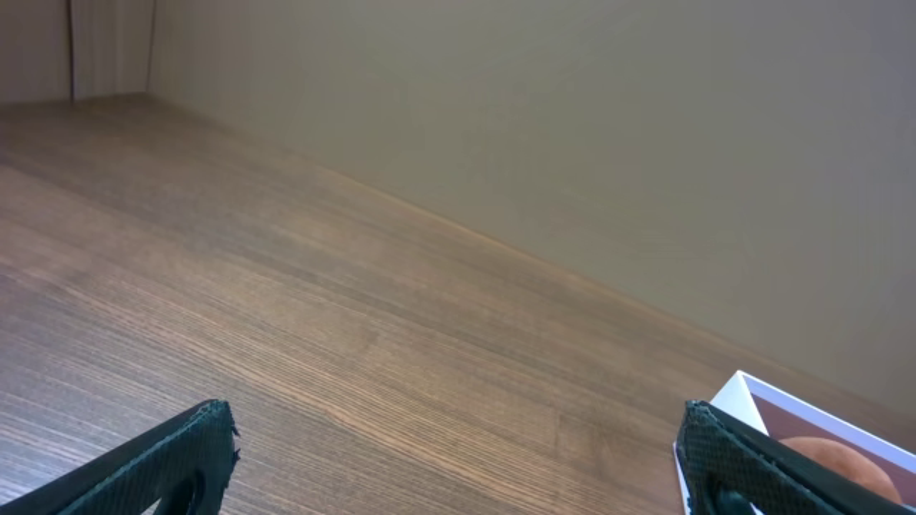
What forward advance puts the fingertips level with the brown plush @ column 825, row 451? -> 16.4 centimetres
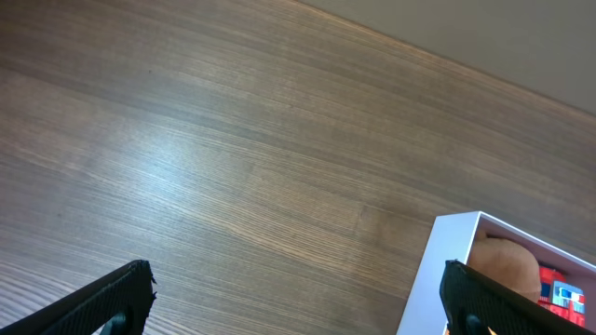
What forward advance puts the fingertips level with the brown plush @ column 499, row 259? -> 19.6 centimetres
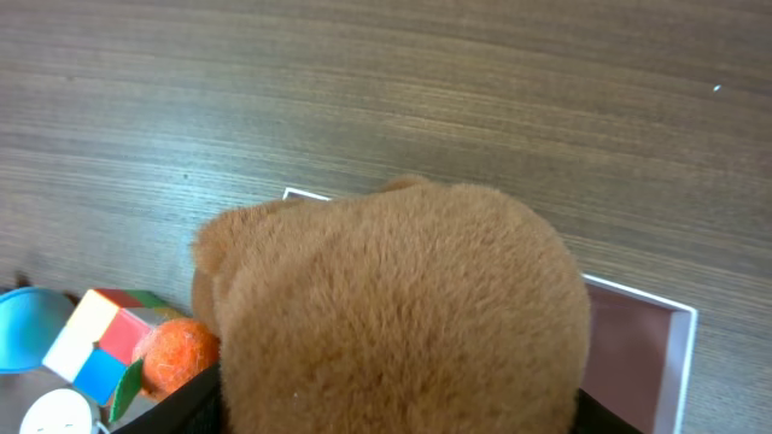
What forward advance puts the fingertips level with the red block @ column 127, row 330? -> 10.4 centimetres
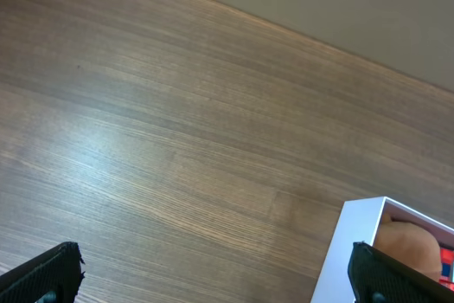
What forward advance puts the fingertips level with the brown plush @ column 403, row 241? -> 19.6 centimetres
